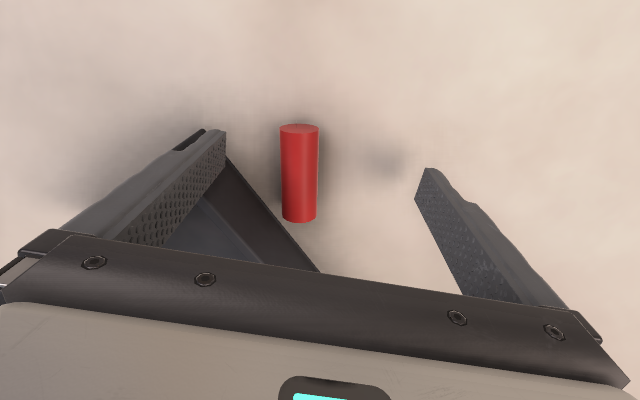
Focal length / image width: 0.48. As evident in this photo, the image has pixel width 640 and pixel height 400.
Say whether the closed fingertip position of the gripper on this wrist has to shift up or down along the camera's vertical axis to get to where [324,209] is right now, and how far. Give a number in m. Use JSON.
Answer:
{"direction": "down", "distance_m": 0.029}

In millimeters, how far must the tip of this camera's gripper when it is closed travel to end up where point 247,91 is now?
71

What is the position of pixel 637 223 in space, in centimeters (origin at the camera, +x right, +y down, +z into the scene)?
(24.5, 1.8, 24.7)

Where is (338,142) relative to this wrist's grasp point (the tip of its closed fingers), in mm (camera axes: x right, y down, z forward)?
(10, -19, 17)

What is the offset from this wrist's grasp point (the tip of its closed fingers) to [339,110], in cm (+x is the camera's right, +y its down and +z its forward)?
(1.0, -3.8, 0.7)

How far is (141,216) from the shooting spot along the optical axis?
0.109 metres

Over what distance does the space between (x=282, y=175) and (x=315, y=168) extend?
0.075ft

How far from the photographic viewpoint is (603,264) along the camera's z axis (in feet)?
0.868

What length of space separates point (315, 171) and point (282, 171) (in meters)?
0.022

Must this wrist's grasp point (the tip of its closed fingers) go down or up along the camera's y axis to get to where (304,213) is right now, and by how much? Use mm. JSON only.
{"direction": "down", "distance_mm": 31}

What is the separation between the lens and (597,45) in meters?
0.193

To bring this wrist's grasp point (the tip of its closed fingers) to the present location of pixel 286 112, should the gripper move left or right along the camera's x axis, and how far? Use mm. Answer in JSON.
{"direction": "left", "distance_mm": 25}

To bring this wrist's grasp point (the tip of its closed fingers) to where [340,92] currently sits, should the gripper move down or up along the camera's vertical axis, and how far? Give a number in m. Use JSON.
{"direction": "up", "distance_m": 0.049}

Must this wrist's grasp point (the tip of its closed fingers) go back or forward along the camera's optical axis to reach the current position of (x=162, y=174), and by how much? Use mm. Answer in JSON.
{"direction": "back", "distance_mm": 75}

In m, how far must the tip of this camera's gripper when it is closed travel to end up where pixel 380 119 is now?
0.051

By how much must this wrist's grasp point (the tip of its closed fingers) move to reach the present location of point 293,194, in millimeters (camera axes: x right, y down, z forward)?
(-21, 18, 8)

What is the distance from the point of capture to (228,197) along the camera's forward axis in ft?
0.682

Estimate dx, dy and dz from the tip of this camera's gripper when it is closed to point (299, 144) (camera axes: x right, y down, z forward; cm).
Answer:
(-1.6, -1.3, -0.8)

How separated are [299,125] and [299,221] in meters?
0.066

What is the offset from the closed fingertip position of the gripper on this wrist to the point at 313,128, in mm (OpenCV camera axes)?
(-7, -25, 1)
